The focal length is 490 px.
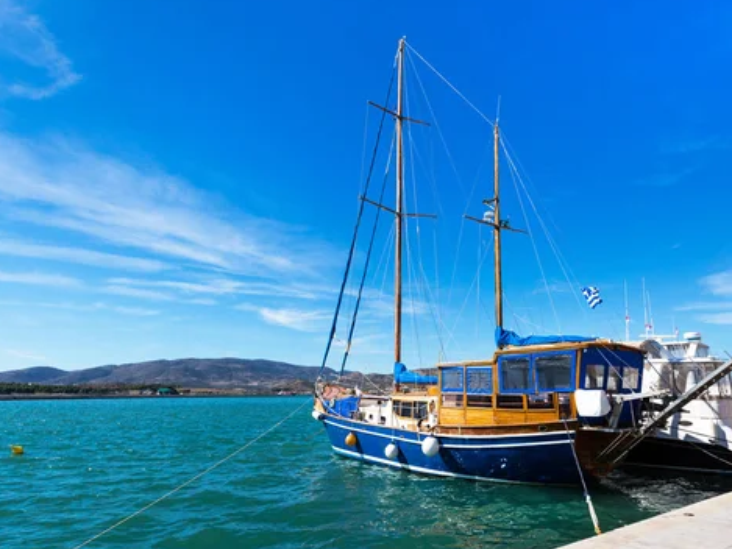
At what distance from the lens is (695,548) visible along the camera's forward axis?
6438 mm

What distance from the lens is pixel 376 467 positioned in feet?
74.3

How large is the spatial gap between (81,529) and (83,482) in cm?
770

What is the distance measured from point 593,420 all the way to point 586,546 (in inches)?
376

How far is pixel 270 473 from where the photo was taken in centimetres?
2287

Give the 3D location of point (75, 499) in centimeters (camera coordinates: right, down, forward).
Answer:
(-984, 772, 1779)

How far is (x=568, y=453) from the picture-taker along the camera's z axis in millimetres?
15295

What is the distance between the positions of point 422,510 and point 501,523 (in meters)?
2.69

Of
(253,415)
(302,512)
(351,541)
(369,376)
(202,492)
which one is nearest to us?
(351,541)

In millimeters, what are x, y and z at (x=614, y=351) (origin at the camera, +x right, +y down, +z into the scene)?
(8548, 2688, 16426)

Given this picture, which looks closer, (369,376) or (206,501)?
(206,501)

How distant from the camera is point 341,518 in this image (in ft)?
47.9

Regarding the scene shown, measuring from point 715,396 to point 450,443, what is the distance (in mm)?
11163

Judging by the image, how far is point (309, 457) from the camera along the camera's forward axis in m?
27.9

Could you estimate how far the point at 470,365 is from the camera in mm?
18193

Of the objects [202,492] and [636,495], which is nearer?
[636,495]

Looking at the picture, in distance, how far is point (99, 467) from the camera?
2484 centimetres

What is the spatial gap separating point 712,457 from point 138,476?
23.4m

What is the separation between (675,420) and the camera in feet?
61.9

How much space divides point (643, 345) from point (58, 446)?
35.6 meters

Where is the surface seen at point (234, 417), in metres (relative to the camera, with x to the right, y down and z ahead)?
(-18.86, 20.93, 74.03)

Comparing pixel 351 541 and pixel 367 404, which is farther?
pixel 367 404

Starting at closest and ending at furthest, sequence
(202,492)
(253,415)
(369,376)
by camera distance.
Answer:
(202,492)
(369,376)
(253,415)
